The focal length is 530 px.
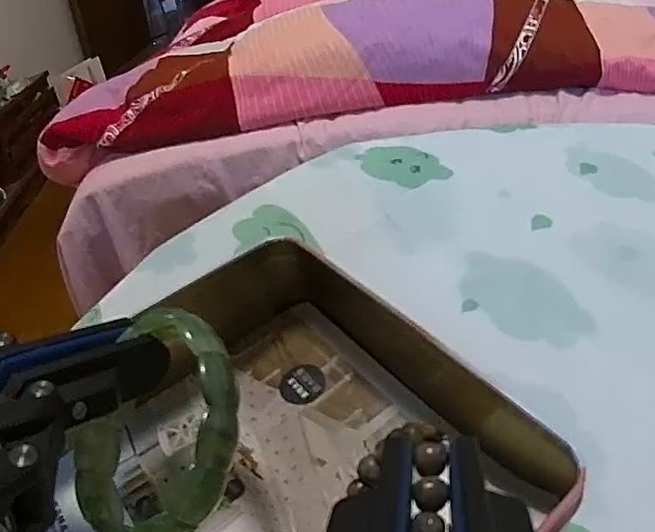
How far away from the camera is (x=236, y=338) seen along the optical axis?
0.723ft

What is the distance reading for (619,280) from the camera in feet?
0.718

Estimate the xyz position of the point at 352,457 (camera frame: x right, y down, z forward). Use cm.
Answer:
(0.8, 6.7, 17.7)

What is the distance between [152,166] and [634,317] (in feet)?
2.312

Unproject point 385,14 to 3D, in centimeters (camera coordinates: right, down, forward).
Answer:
(7.4, -38.8, 74.3)

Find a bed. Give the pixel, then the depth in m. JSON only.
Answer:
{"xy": [527, 34], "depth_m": 0.706}

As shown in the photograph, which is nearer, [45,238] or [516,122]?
[516,122]

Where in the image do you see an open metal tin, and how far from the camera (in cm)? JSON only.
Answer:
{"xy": [424, 352], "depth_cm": 16.6}

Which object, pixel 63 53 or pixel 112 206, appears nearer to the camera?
pixel 112 206

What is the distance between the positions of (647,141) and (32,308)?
152.6cm

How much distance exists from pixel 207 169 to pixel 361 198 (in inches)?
19.69

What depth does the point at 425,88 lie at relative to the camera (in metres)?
0.726

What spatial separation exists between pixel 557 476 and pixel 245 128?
2.287ft

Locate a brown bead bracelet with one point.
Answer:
[428, 496]

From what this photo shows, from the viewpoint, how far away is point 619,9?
748 mm

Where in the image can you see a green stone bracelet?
(222, 414)

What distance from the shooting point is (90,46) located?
2.949m

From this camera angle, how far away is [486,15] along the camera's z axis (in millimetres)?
720

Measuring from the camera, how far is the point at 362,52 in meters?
0.725

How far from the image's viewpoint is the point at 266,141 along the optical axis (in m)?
0.737
